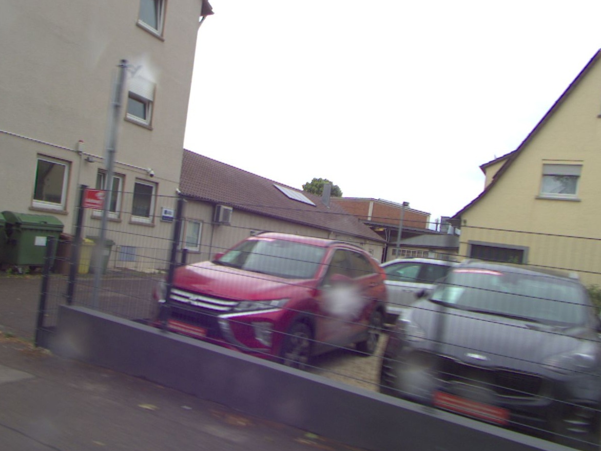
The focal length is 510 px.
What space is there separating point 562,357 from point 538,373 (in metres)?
0.26

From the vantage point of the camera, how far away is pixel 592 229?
18.4 m

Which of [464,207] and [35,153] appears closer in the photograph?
[35,153]

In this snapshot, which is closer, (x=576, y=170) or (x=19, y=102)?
(x=19, y=102)

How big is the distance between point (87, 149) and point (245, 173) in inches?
757

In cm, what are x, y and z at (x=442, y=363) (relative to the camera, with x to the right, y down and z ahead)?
(117, 111, 430)

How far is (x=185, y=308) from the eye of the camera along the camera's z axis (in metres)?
5.15

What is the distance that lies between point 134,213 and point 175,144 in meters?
3.00

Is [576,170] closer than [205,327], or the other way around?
[205,327]

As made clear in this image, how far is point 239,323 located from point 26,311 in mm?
4515

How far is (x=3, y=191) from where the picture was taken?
1205 centimetres

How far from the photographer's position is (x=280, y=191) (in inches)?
1406

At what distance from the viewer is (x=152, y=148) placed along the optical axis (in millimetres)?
16585

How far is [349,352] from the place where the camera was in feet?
26.5

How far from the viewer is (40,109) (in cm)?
1278

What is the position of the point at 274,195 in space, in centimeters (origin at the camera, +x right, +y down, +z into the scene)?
(-177, -183, 3266)

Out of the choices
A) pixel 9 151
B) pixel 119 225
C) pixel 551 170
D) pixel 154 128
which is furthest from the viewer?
pixel 551 170

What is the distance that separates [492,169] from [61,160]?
61.3ft

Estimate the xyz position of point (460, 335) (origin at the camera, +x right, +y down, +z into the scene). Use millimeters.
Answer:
(1336, 894, 4392)

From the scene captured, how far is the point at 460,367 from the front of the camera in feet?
13.9

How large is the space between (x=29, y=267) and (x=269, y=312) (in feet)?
31.5

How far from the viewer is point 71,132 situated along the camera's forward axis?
1370 cm

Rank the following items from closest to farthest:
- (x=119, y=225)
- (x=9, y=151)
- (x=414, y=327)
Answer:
(x=414, y=327), (x=9, y=151), (x=119, y=225)
